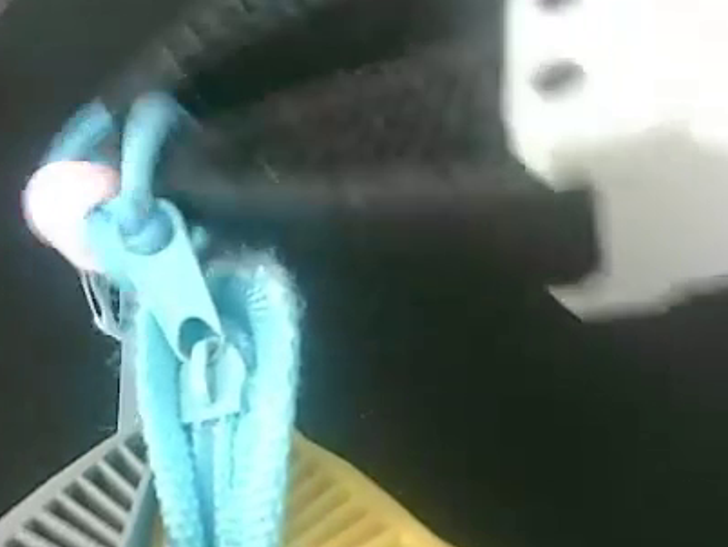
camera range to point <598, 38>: 9 centimetres
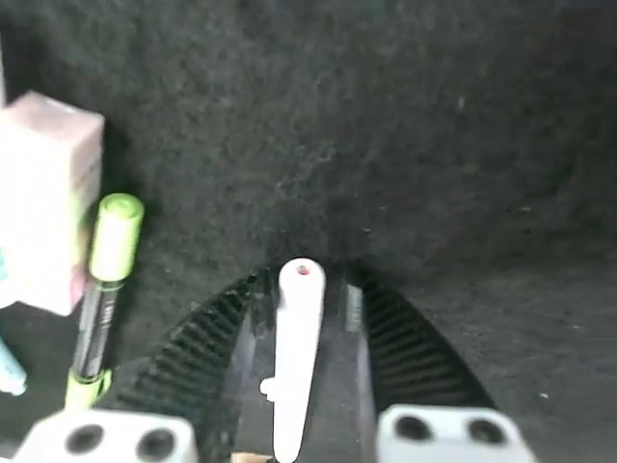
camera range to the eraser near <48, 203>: 10 centimetres
